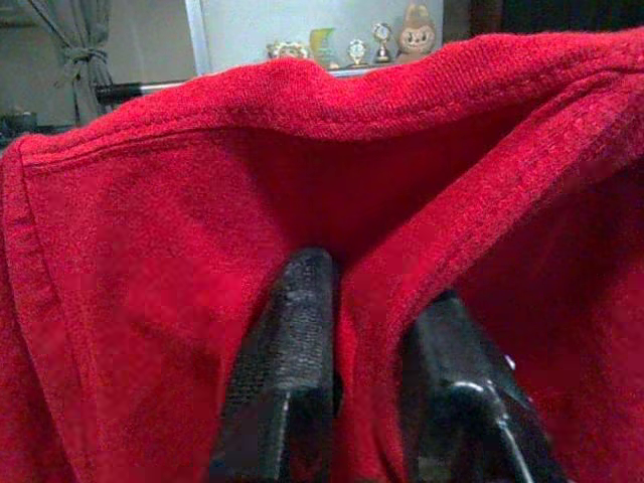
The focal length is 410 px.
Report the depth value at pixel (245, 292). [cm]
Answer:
9.2cm
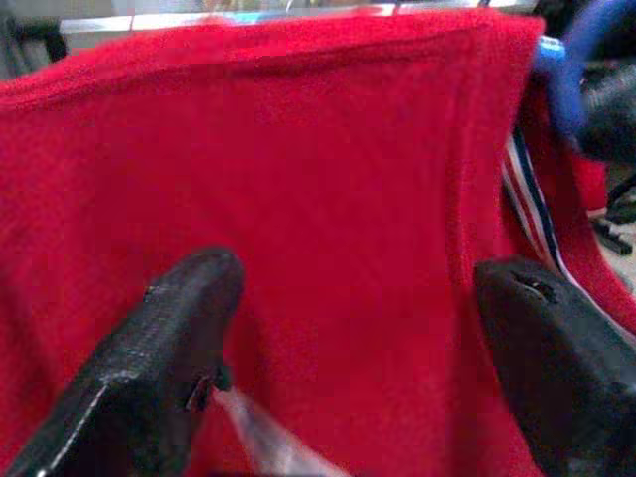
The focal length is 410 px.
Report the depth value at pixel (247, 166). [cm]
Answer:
10.9cm
